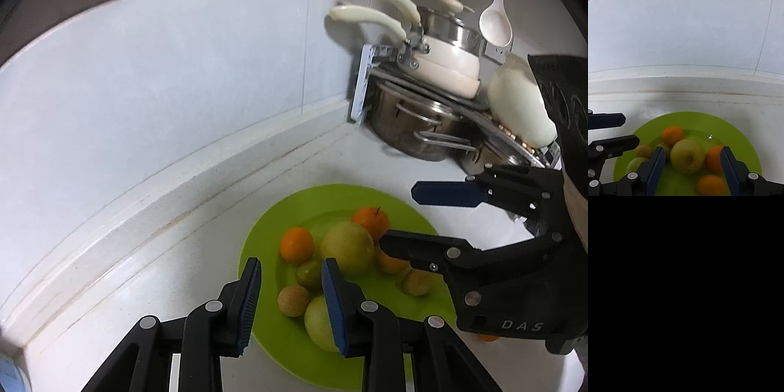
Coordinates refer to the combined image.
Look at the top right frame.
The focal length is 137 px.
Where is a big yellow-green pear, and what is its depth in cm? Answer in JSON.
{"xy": [688, 156], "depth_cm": 16.1}
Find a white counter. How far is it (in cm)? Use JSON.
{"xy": [768, 119], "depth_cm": 26.5}
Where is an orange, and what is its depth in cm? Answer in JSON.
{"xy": [672, 132], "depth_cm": 20.4}
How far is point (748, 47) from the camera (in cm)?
23.9
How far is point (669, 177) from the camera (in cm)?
18.4
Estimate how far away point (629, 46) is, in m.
0.240
